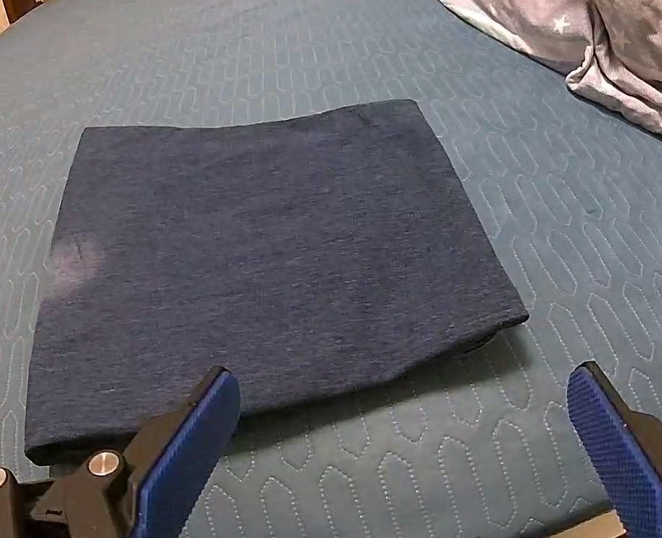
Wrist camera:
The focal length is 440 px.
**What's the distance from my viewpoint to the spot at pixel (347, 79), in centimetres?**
48.8 centimetres

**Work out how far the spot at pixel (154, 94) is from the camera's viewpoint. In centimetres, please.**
52.3 centimetres

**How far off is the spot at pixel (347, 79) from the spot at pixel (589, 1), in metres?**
0.310 metres

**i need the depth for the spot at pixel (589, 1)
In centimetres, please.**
39.1 centimetres

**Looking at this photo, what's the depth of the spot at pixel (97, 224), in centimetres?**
31.7 centimetres

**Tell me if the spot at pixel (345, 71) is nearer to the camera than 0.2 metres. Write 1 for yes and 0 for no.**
0

